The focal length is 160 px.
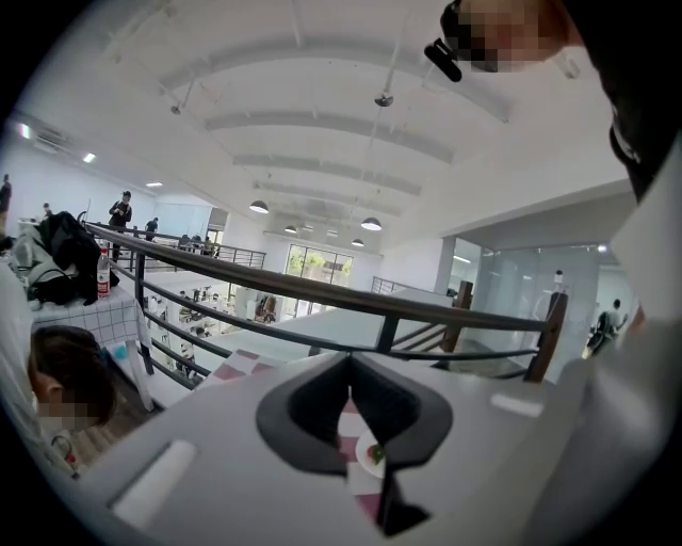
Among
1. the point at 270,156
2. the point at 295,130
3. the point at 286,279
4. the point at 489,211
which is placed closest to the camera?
the point at 286,279

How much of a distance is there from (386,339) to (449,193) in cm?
332.6

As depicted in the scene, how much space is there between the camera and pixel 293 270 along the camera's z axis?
5.526 metres

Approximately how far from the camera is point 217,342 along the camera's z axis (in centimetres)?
184.4

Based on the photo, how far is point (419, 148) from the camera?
2.420 metres

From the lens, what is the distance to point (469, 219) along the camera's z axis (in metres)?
2.102

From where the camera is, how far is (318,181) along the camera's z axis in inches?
163.44

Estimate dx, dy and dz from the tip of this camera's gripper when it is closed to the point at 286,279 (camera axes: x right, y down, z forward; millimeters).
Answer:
(-217, -29, 449)

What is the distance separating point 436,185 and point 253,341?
4567 millimetres

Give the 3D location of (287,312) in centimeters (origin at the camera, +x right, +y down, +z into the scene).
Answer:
(-198.6, 139.4, 535.5)

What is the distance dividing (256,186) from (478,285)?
7048mm

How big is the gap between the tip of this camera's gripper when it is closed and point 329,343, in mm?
538

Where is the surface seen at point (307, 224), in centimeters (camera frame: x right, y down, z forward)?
(-135.1, -178.8, 570.7)

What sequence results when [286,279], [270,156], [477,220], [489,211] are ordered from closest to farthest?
[286,279], [489,211], [477,220], [270,156]

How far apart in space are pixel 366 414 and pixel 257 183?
6.063 metres

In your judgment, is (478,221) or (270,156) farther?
(270,156)

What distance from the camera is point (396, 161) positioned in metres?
2.977

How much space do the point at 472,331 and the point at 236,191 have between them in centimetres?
751.7

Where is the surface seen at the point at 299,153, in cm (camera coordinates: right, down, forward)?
(-105.2, -285.9, 324.8)

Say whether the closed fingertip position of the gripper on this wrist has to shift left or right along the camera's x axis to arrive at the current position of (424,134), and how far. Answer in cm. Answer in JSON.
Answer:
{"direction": "right", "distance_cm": 141.6}

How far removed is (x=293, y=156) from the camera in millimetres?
3382

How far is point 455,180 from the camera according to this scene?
8.005ft

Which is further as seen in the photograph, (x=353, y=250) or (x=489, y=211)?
(x=353, y=250)

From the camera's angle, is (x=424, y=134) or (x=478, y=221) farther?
(x=424, y=134)

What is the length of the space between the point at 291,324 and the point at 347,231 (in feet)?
14.650

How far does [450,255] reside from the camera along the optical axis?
10.268ft

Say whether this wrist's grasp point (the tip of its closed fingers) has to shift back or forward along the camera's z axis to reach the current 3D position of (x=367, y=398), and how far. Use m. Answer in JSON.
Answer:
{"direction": "back", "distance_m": 0.031}
